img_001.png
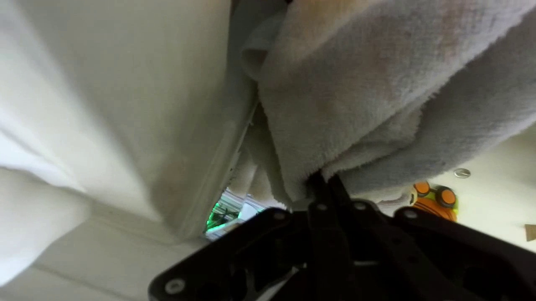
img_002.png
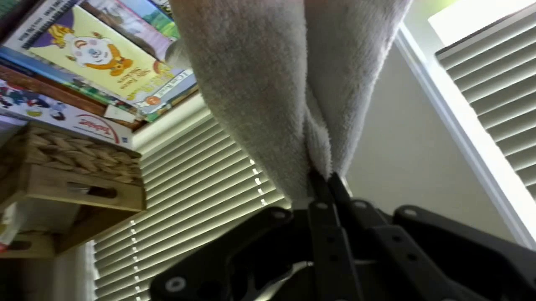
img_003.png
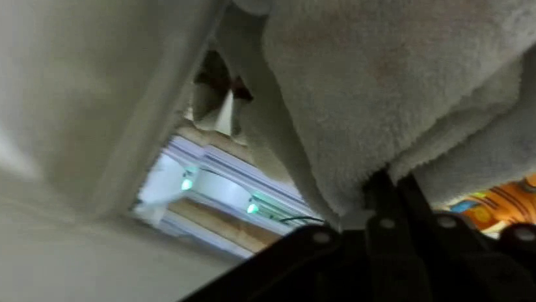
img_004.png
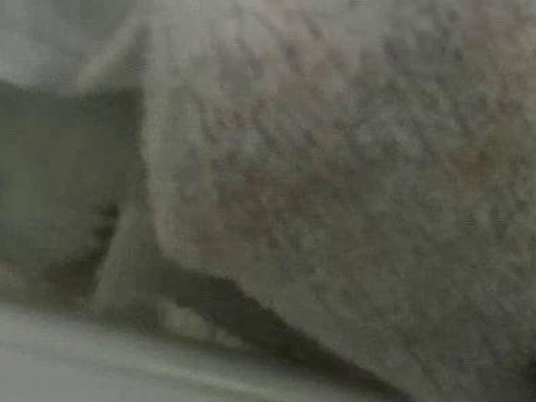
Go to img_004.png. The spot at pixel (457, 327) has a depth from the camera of 152 mm.
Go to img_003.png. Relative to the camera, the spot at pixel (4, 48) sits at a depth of 88 mm.
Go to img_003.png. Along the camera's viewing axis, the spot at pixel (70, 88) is 115 mm out.
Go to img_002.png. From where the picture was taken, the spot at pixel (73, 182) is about 474 mm away.
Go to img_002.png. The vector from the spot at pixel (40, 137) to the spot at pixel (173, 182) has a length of 241 mm.
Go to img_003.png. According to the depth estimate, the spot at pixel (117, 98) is 140 mm from the camera.
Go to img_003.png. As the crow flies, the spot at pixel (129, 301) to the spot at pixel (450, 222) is 95 mm.
